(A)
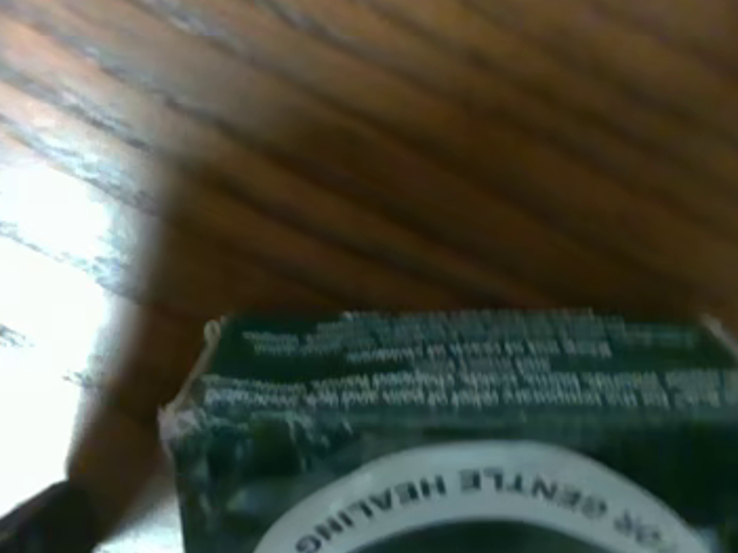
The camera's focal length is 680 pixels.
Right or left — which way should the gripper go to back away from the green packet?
left
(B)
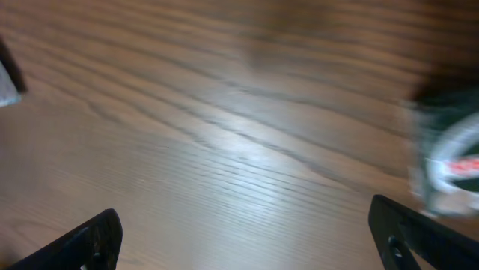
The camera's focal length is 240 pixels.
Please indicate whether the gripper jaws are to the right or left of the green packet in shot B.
left
